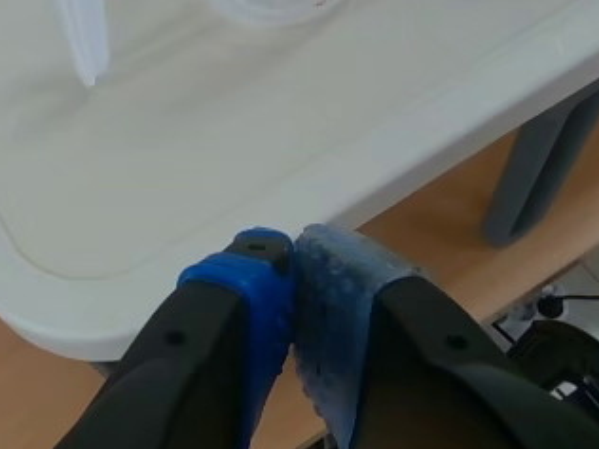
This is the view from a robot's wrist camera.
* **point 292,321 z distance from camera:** 13 cm.
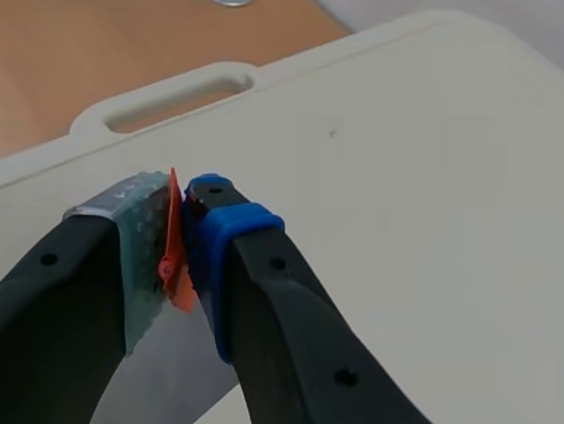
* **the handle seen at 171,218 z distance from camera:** 12 cm.
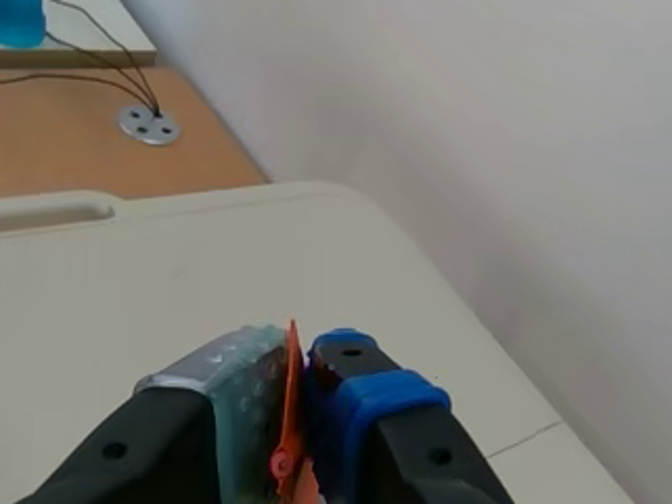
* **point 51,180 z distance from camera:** 89 cm.
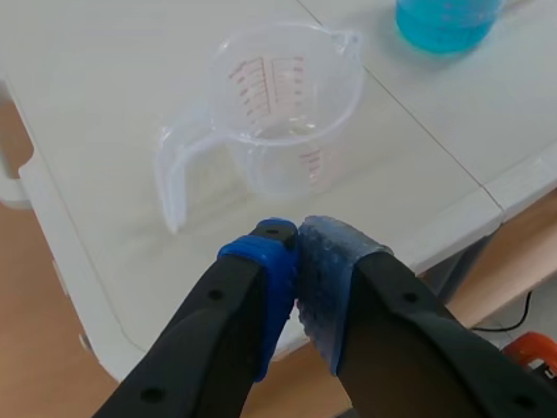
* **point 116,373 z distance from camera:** 30 cm.
